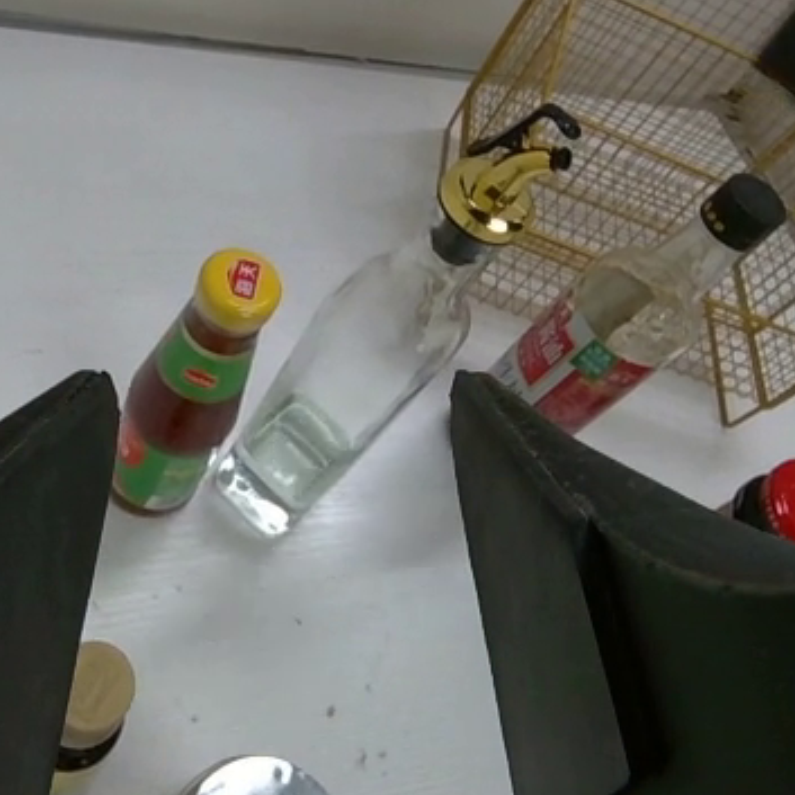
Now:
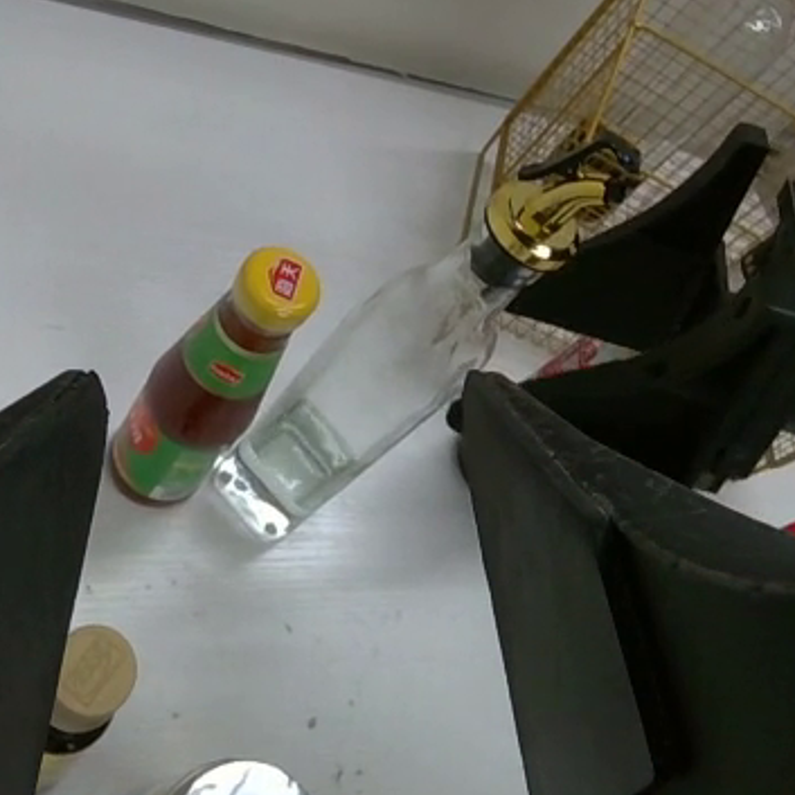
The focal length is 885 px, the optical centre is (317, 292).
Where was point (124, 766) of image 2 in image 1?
[146, 775]
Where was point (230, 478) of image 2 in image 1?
[232, 478]
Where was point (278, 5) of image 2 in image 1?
[227, 5]
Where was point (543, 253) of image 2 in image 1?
[500, 227]
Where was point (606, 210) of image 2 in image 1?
[558, 175]
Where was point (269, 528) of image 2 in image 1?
[271, 525]
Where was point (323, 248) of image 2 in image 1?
[292, 242]
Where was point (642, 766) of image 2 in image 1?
on the gripper
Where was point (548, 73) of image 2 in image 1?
[502, 42]
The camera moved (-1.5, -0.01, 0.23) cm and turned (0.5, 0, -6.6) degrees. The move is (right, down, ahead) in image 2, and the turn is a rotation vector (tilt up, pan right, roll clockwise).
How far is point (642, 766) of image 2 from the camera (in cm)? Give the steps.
Same point in image 1: it moves with the camera, so can't triangulate
Depth ≈ 7.2 cm
